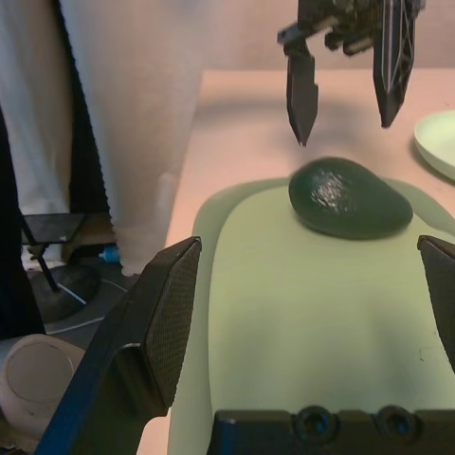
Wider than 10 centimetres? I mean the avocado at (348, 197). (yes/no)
No.

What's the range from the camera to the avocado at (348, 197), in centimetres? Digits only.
27.1

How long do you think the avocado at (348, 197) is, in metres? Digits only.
0.096

